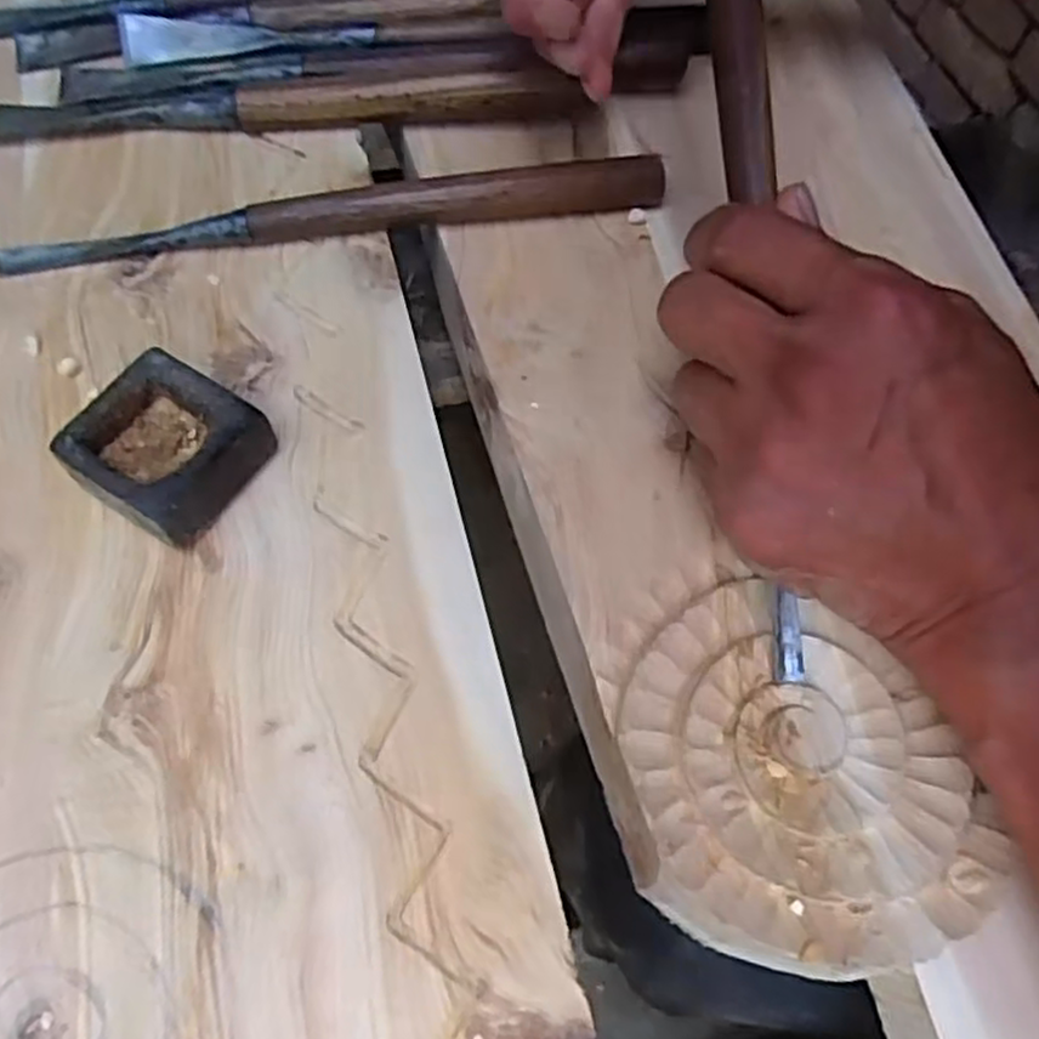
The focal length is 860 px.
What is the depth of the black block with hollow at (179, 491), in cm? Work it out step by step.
Edges: (105, 389), (233, 500)
Actual span ≈ 5.4 cm
Apparent span = √((233 - 105)² + (500 - 389)²) = 169 px
Depth = focal length · actual span / apparent span = 860 · 5.4 / 169 = 27.5 cm
